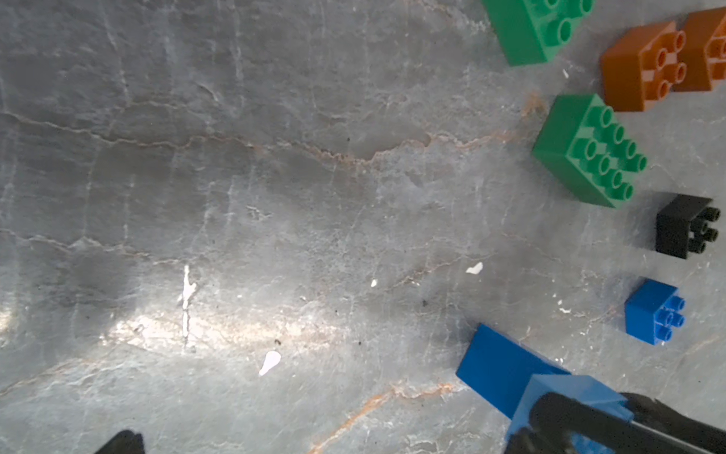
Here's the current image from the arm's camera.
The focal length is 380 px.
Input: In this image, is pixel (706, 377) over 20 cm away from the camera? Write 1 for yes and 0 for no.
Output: 1
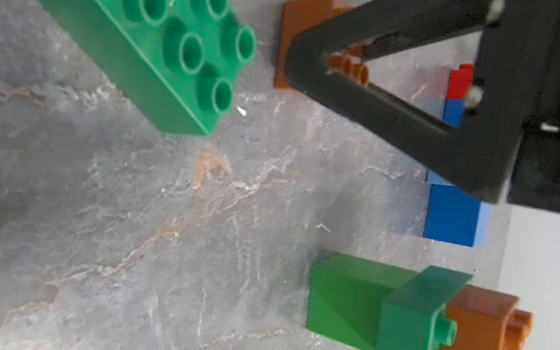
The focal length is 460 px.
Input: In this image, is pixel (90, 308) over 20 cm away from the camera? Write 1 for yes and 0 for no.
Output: 0
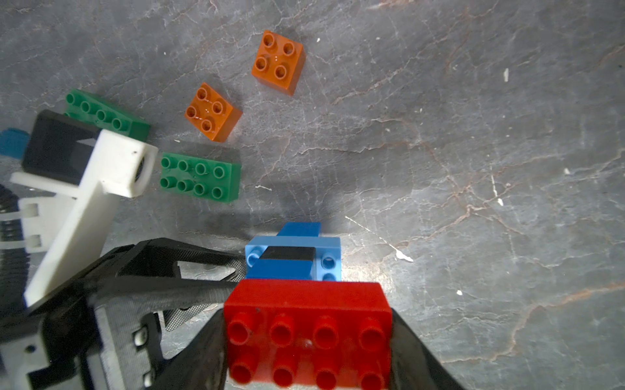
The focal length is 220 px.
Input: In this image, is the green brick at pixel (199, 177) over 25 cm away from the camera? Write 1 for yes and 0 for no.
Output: 0
